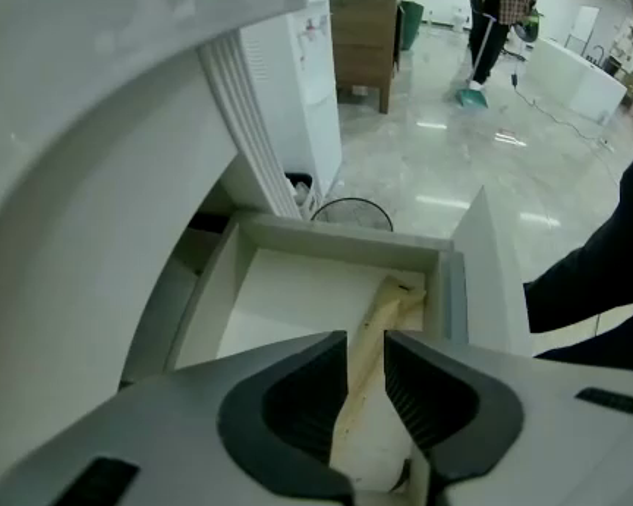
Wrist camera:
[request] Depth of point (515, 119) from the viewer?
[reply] 1104 millimeters.
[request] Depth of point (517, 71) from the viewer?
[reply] 1600 millimeters.
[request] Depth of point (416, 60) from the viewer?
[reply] 1724 millimeters.
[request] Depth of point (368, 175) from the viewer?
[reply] 1025 millimeters.
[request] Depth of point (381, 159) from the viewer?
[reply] 1063 millimeters.
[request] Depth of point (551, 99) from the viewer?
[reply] 1244 millimeters.
